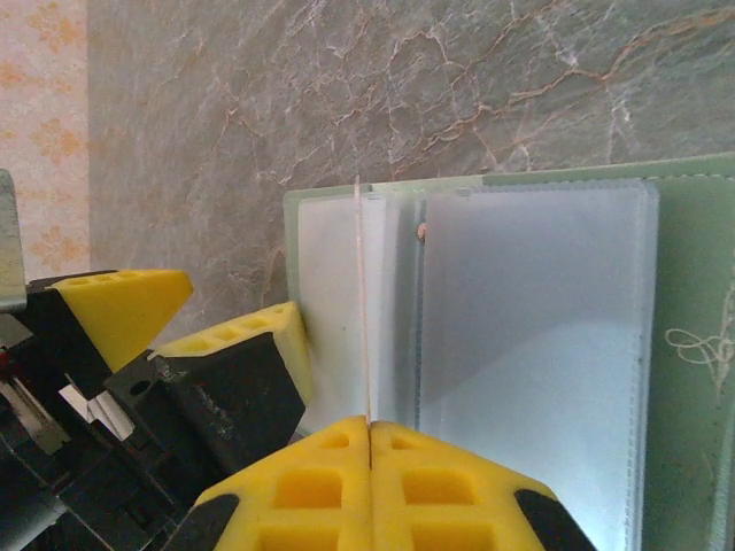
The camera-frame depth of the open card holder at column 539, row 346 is 0.108 m.
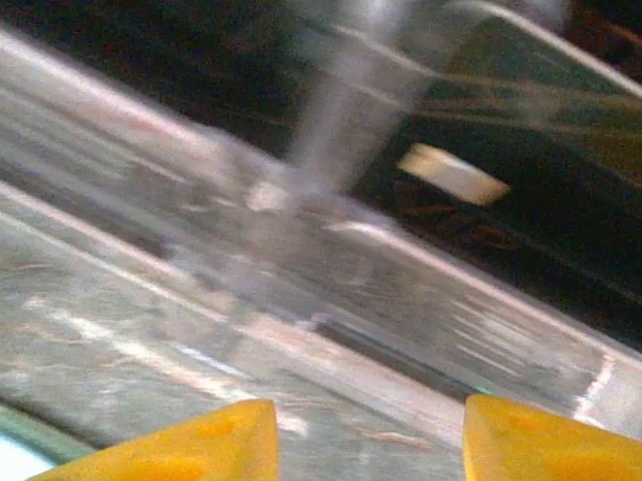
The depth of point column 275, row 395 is 0.153 m.
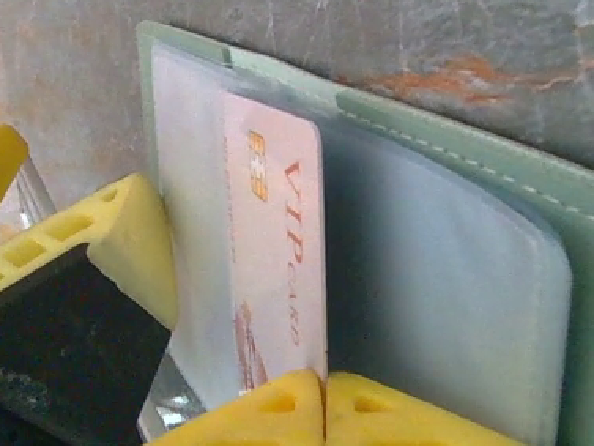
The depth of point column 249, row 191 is 0.119 m.
